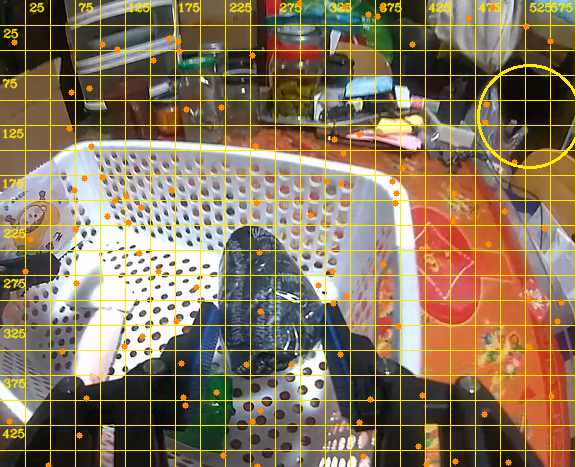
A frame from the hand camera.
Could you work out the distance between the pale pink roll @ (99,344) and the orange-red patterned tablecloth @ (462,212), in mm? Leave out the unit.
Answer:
460
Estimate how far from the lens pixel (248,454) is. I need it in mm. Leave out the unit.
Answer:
160
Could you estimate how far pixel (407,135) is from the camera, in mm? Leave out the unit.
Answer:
478
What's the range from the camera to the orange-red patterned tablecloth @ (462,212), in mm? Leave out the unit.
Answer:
372
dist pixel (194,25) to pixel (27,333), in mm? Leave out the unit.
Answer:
929
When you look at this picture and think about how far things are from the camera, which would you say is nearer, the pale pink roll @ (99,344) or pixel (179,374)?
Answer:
pixel (179,374)
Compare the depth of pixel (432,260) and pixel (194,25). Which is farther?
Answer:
pixel (194,25)
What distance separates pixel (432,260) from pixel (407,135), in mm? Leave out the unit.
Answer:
274
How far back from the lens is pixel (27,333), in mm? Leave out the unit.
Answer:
183
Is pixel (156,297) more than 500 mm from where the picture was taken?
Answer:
No.
